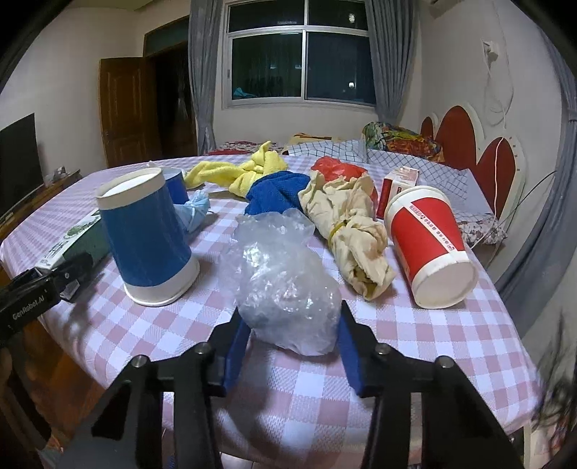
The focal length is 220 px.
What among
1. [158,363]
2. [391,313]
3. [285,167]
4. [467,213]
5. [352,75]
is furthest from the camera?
[352,75]

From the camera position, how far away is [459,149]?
100.2 cm

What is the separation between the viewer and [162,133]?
223.1 centimetres

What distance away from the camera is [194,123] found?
6.217ft

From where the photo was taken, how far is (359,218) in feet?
0.479

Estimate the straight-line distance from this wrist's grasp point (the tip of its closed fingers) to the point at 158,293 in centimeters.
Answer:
9.3

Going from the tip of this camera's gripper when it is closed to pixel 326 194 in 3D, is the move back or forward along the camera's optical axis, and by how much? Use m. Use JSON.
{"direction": "forward", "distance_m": 0.049}

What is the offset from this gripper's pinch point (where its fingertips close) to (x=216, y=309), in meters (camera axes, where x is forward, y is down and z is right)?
(0.006, 0.003, -0.050)

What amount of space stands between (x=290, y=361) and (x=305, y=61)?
2.447 metres

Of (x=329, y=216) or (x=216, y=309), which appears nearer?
(x=216, y=309)

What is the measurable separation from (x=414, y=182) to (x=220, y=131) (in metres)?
2.354

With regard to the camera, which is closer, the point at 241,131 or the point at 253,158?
the point at 253,158

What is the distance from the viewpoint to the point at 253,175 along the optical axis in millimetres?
246

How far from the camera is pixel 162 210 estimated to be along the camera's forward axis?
0.117m

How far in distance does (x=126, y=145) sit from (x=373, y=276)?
270.7 cm

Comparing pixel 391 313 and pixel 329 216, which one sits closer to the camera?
pixel 391 313

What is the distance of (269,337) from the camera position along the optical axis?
0.101 m

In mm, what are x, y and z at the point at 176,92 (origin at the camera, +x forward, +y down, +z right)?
(2090, -2107, -1537)

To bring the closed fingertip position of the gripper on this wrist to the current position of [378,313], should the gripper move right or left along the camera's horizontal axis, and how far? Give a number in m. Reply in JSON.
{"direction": "right", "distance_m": 0.056}

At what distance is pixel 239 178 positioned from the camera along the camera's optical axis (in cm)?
25.4

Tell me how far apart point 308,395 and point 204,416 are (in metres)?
0.061

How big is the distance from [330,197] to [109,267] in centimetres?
22.2

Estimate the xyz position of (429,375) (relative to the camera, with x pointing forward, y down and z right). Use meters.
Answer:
(0.060, 0.047, 0.052)

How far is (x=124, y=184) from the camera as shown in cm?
10.5

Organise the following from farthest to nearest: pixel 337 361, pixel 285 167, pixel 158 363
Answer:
pixel 285 167 → pixel 337 361 → pixel 158 363

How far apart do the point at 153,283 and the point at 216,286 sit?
4.7cm

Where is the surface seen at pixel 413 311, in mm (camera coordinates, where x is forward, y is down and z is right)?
(131, 43, 85)
